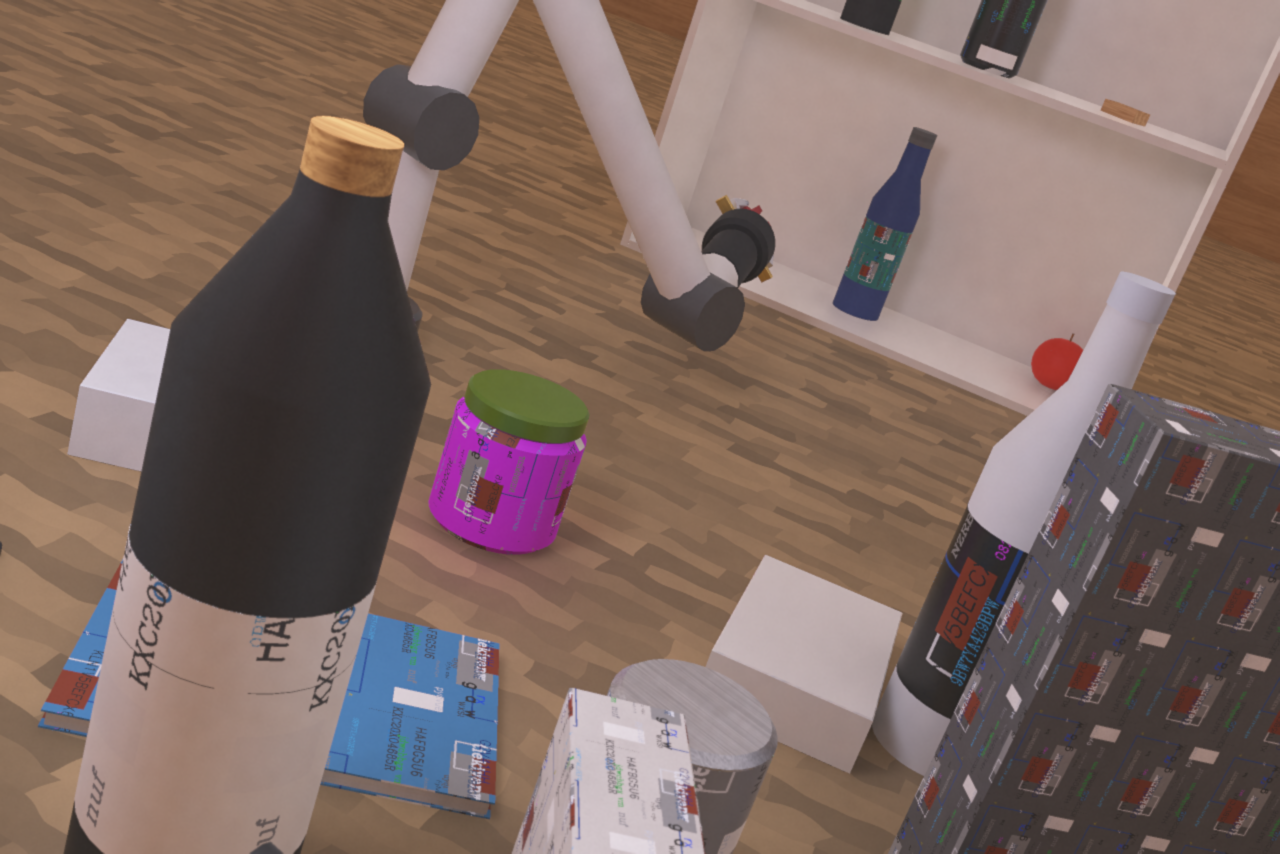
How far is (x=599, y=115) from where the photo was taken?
1135mm

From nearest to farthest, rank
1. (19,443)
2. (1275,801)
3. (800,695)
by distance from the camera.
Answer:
(1275,801) → (800,695) → (19,443)

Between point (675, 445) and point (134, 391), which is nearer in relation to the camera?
point (134, 391)

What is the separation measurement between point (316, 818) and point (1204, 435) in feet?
1.350

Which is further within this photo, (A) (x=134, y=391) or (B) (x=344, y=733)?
(A) (x=134, y=391)

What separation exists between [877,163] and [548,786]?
1.417 metres

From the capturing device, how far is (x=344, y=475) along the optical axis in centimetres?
45.5

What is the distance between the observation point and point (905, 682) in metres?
0.813

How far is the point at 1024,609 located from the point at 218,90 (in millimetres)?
1451

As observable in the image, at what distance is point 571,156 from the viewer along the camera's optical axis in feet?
6.893

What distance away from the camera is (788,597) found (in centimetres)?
87.8

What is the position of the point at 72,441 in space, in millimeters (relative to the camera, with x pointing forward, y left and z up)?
(834, 337, -9)

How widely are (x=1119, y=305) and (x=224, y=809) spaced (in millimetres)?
503

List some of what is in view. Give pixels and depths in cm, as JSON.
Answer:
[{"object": "bottle", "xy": [259, 523], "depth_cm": 45.2}]

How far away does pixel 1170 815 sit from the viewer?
63.7 cm

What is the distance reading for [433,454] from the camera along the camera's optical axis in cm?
99.8

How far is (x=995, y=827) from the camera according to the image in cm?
62.9

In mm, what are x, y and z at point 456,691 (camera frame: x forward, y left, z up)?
(723, 94, -136)
